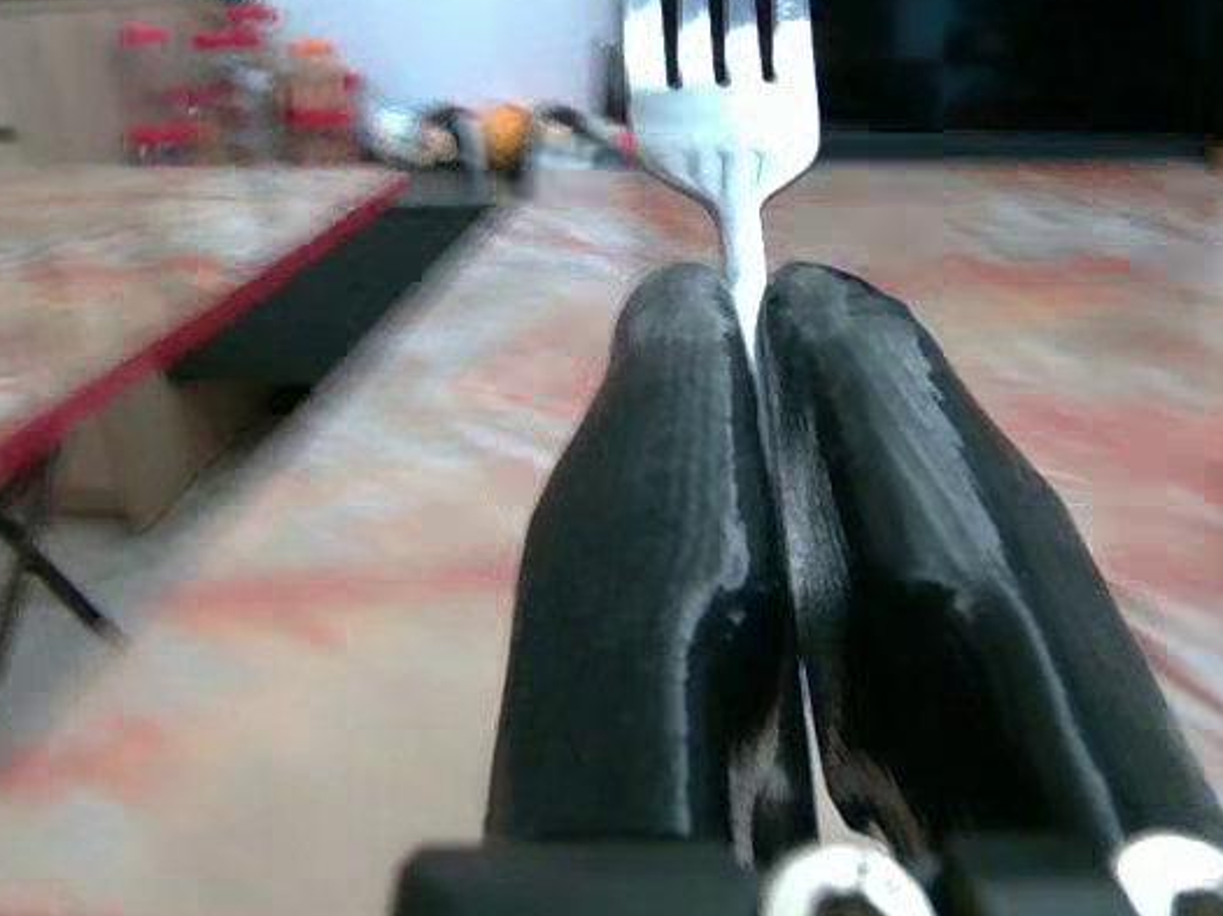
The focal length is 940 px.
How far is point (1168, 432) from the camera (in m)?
0.432
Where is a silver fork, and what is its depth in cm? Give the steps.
Location: (734, 138)
Opposite edges: (630, 103), (815, 88)
Size in the image = √((815 − 630)² + (103 − 88)²) = 186 px
Physical size ≈ 2.4 cm
Depth = focal length × physical size / size in the image = 940 × 2.4 / 186 = 12.1 cm
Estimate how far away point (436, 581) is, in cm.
32.8
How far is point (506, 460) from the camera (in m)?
0.412
